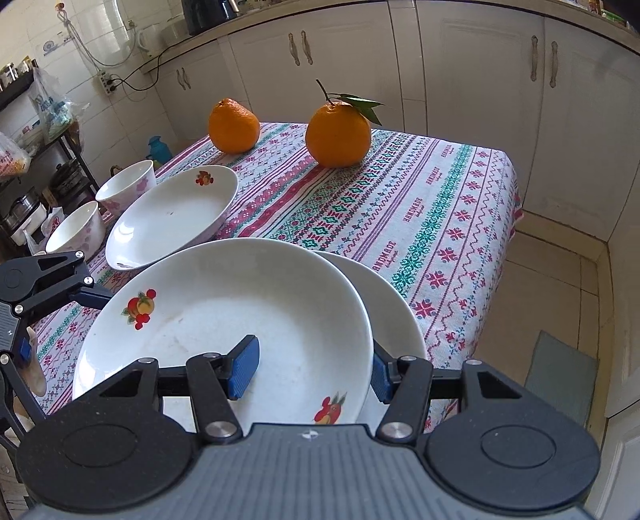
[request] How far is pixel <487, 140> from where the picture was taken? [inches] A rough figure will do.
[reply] 30 inches
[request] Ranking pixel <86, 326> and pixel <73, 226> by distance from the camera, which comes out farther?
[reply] Pixel <73, 226>
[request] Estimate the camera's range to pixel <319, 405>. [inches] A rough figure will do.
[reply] 5 inches
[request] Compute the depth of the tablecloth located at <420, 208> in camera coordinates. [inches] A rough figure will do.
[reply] 11 inches
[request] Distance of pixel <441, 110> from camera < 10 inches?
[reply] Nope
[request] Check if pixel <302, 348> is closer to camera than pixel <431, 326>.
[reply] Yep
